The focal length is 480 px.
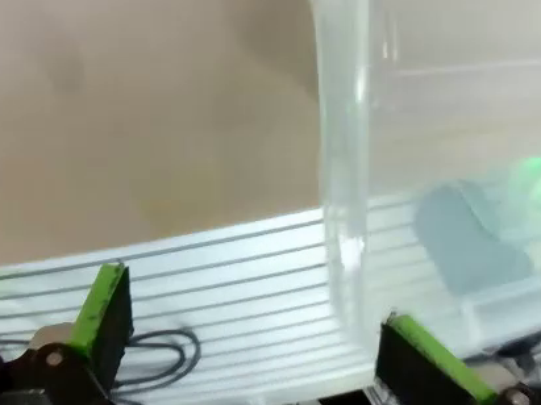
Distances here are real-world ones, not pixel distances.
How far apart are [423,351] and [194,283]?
1.211ft

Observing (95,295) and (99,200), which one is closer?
(95,295)

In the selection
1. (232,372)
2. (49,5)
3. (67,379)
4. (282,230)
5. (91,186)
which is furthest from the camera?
(232,372)

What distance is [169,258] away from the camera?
0.438 meters

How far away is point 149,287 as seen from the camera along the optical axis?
0.459 m

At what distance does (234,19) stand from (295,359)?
49.1 centimetres

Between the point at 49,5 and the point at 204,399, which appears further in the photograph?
the point at 204,399

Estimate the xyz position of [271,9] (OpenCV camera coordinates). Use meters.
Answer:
(0.001, -0.073, 0.171)

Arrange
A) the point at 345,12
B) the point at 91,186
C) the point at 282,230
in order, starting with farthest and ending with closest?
the point at 282,230 → the point at 91,186 → the point at 345,12

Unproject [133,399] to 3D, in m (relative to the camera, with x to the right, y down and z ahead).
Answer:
(-0.179, 0.268, 0.589)

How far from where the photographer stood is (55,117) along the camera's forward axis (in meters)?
0.183

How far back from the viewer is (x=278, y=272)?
47.4 cm

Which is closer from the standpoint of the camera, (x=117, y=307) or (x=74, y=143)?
(x=117, y=307)

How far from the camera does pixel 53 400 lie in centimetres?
8.7

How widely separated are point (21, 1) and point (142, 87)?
60 millimetres

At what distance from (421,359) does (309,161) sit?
0.119 meters

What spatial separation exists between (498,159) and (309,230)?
23.1cm

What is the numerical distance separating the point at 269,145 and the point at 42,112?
99 mm

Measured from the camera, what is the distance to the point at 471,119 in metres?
0.217

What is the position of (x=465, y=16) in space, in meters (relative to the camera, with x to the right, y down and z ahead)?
(0.085, -0.078, 0.183)

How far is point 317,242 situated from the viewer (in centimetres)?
45.7

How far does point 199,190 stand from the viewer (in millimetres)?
217

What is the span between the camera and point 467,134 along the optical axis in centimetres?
22.2
